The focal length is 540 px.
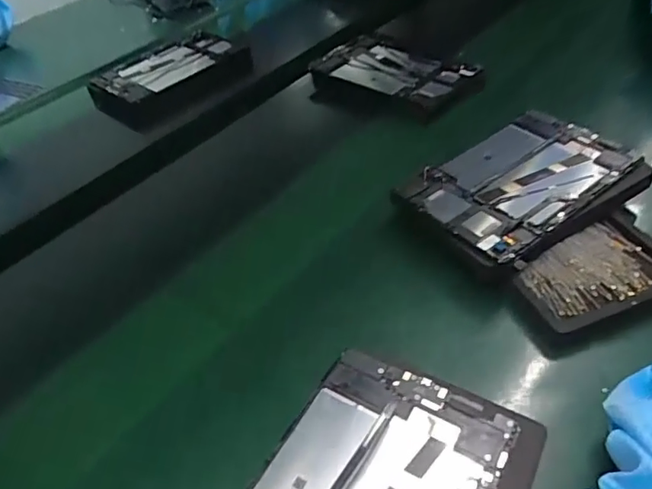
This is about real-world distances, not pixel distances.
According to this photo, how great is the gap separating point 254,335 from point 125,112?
53.5cm

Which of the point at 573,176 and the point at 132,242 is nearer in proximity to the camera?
the point at 573,176

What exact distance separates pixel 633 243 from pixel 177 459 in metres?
0.481

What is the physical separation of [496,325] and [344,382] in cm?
16.2

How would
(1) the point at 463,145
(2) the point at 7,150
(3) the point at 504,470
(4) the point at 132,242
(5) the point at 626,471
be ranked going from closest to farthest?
1. (5) the point at 626,471
2. (3) the point at 504,470
3. (4) the point at 132,242
4. (1) the point at 463,145
5. (2) the point at 7,150

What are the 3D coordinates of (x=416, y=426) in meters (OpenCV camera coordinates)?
(0.068, 0.137, 0.406)

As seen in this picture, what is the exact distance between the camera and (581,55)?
864mm

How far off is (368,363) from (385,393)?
0.029 meters

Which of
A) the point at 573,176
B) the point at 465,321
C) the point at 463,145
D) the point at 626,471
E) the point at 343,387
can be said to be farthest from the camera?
the point at 463,145

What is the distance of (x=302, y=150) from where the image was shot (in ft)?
2.836

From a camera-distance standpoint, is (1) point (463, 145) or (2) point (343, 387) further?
(1) point (463, 145)

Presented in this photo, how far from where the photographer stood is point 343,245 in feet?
2.029

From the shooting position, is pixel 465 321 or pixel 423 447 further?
pixel 465 321

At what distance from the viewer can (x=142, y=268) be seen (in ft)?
2.402

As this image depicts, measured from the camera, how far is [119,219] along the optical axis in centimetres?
71.6

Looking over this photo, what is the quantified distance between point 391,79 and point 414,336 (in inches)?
18.26

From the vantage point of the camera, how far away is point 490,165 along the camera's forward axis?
595mm

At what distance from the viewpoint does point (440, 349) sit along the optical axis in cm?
51.1

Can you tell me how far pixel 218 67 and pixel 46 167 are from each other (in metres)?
0.517

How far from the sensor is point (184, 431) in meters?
0.477

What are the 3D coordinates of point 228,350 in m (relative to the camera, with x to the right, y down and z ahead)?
(-0.095, 0.104, 0.525)

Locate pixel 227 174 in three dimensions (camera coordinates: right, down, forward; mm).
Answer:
(-152, -107, 826)

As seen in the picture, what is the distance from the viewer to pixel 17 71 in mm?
1165
